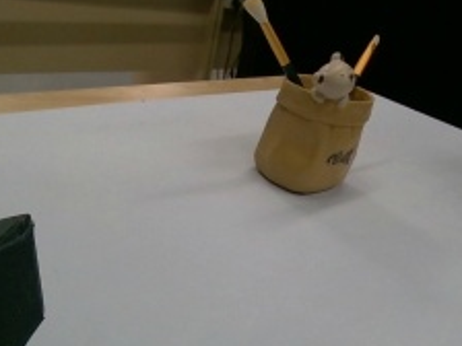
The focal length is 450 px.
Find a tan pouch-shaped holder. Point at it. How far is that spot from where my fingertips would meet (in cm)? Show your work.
Where the fingertips would meet: at (254, 230), depth ≈ 11.2 cm
Tan pouch-shaped holder: at (310, 139), depth ≈ 33.4 cm
Forward = object depth - fingertip depth = 33.4 - 11.2 = 22.2 cm
Right of the fingertips ≈ 6.2 cm
Down from the fingertips ≈ -6.4 cm
Straight-line distance = √(forward² + right² + down²) = √(22.2² + 6.2² + (-6.4)²) = 23.9 cm
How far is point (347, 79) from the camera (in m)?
0.305
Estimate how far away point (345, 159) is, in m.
0.355
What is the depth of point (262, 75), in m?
1.644
